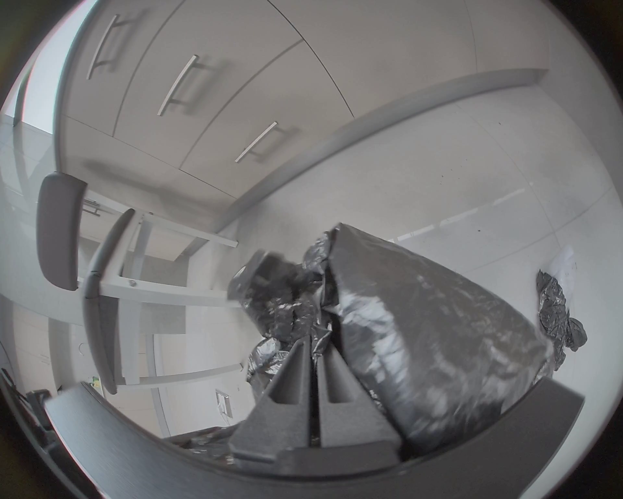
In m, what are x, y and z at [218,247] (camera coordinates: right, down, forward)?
(-0.478, -0.011, 0.795)

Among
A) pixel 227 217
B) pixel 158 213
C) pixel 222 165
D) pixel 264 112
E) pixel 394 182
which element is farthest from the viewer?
pixel 227 217

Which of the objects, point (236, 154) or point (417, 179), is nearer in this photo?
point (417, 179)

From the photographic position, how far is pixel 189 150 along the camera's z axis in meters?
0.339

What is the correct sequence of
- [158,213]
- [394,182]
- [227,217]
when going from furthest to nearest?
[227,217] > [158,213] > [394,182]

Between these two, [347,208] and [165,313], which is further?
[165,313]

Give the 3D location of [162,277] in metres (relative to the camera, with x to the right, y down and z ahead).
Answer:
(-0.937, 0.175, 0.832)

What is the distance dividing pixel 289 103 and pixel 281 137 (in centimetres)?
9.1

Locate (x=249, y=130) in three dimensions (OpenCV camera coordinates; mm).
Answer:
(-149, -285, 338)

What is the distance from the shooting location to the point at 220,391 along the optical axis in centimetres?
54.5

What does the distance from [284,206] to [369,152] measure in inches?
12.92

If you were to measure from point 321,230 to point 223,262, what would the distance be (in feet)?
1.680

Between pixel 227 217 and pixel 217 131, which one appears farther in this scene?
pixel 227 217

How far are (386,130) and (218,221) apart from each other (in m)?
0.770

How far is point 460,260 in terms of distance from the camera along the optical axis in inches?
10.09

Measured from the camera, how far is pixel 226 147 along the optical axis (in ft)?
1.200

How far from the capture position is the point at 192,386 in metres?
0.717

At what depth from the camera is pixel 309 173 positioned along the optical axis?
0.546 m

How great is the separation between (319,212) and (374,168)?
0.641 feet

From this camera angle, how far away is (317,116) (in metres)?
0.333

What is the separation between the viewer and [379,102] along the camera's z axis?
11.83 inches

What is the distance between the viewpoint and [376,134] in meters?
0.430

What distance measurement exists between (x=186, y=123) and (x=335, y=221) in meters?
0.450
